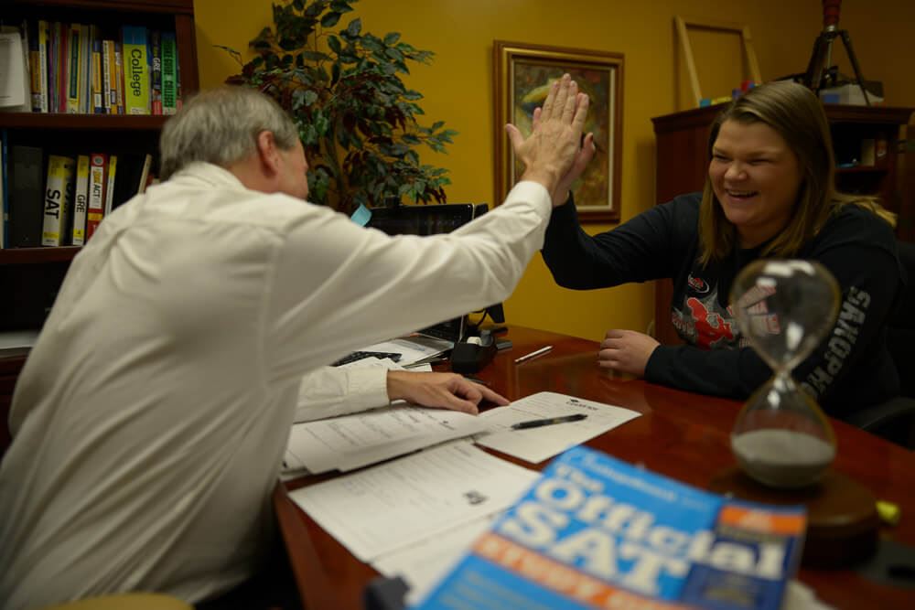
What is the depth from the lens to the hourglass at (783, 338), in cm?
65.5
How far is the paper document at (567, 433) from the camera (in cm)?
101.7
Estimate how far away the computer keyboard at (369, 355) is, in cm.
157.0
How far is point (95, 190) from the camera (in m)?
2.045
